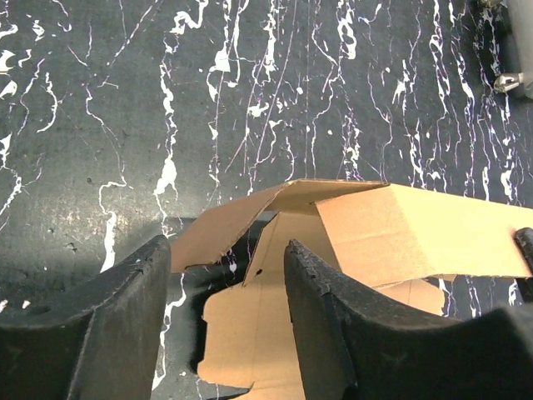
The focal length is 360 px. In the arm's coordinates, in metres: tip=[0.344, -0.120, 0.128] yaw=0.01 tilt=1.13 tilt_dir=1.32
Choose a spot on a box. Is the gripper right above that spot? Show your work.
Box: pixel (396, 233)
Where the gripper would land: (148, 255)
Gap right in the image ~ 0.070 m
Gap up in the image ~ 0.006 m
Image right, in the arm's axes = (cos(yaw), sin(yaw)) = (cos(0.01), sin(0.01)) = (1.000, 0.010)
Image up, in the arm's axes = (-sin(yaw), cos(yaw)) = (-0.010, 1.000)
Move = gap right * image right + gap up * image up = 0.070 * (1.000, 0.010) + 0.006 * (-0.010, 1.000) = (0.070, 0.007) m
New position = tip + move = (0.344, -0.120) + (0.070, 0.007) = (0.414, -0.113) m
Length of the move = sqrt(0.070**2 + 0.007**2) = 0.070 m
Lined up (within 0.02 m)? 0.070 >= 0.02, so no
